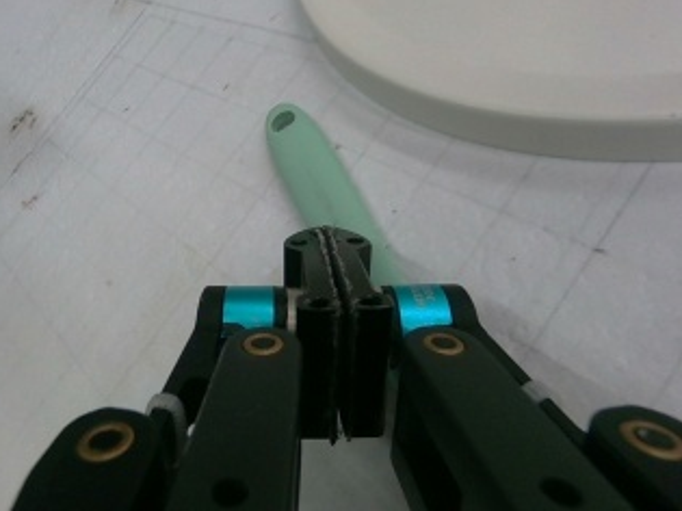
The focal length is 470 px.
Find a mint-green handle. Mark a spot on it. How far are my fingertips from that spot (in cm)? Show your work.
Where the fingertips would meet: at (312, 277), depth ≈ 11.2 cm
Mint-green handle: at (315, 176), depth ≈ 12.6 cm
Forward = object depth − fingertip depth = 12.6 − 11.2 = 1.4 cm
Right of the fingertips ≈ 0.2 cm
Down from the fingertips ≈ -2.6 cm
Distance = √(forward² + right² + down²) = √(1.4² + 0.2² + (-2.6)²) = 3.0 cm
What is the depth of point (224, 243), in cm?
13.4
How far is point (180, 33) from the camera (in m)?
0.191
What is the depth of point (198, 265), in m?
0.135
